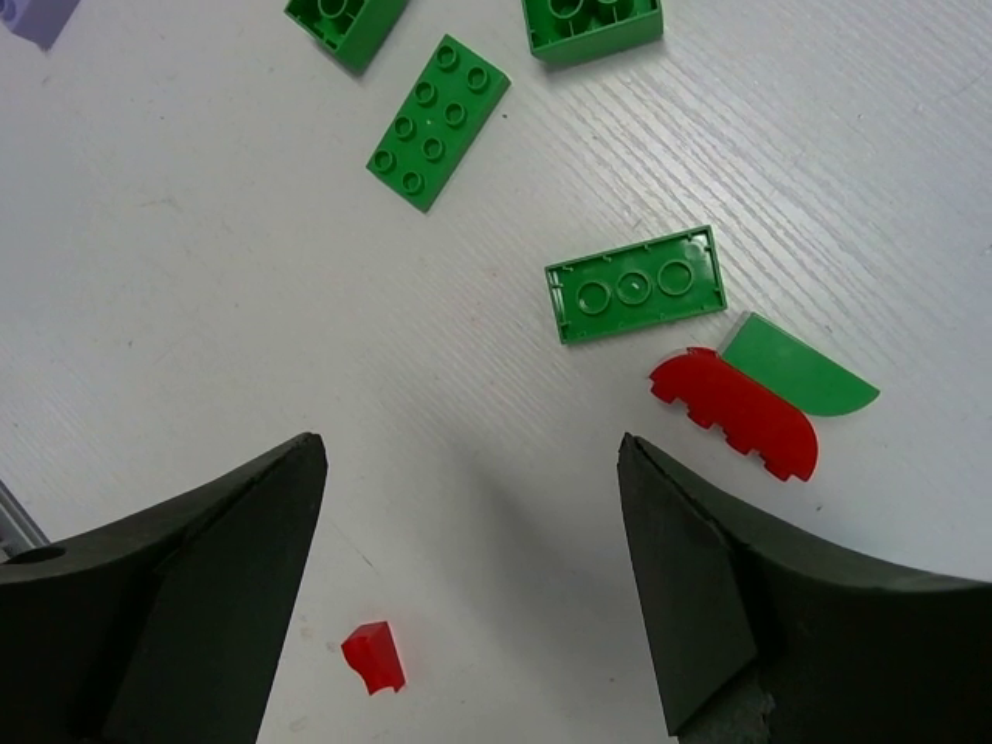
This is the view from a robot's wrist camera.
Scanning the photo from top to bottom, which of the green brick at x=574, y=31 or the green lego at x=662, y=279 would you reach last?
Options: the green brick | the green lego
the green lego

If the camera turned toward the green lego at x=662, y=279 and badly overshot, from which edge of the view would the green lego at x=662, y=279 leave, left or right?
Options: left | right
left

